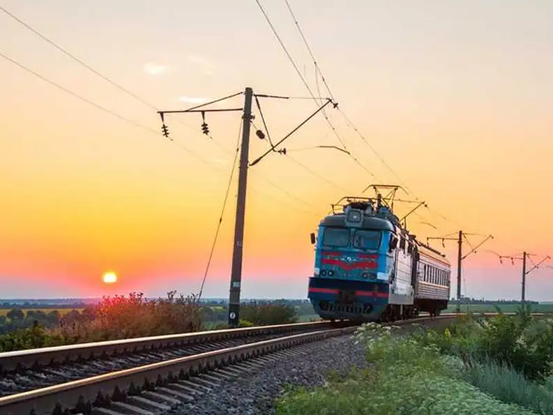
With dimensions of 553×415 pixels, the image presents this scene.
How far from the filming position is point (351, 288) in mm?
28869

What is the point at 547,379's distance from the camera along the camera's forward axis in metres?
20.5

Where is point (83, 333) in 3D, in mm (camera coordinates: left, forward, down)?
(4167, 18272, 2725)

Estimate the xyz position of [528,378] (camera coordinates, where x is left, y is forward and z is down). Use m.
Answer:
(-5.32, 17.78, 3.61)

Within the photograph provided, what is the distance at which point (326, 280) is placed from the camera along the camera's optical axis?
1155 inches

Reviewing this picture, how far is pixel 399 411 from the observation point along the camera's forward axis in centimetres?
884

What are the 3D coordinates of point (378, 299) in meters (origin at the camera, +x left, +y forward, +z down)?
(-3.43, 28.38, 3.10)

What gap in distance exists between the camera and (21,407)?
734cm

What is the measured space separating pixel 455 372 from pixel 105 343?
584cm

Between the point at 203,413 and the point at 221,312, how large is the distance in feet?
103

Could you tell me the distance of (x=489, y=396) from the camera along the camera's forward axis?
1200 cm

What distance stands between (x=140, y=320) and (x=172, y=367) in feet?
31.1

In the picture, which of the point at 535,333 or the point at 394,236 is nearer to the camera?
the point at 535,333

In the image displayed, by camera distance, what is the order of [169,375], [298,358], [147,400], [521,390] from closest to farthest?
1. [147,400]
2. [169,375]
3. [521,390]
4. [298,358]

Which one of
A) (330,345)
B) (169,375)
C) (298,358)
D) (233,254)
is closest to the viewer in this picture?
(169,375)

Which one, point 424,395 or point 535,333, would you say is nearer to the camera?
point 424,395

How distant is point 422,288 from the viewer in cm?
3912

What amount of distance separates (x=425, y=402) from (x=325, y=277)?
20144mm

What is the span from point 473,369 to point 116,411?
26.9 feet

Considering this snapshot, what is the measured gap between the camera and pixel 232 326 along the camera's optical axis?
83.8 ft

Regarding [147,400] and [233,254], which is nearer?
[147,400]

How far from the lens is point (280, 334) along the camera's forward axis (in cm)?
2346

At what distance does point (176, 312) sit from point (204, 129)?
582 centimetres
